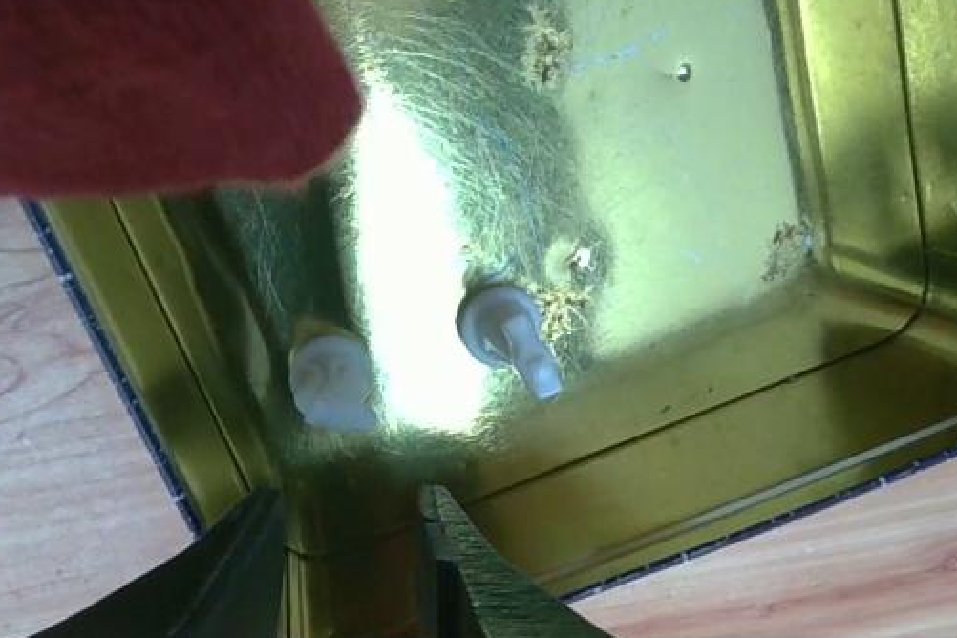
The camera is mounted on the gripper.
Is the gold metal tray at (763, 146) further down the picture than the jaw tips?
no
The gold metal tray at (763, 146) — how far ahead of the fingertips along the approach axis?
7.8 cm
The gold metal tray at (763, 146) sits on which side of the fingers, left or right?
right
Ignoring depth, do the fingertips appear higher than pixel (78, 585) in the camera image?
yes
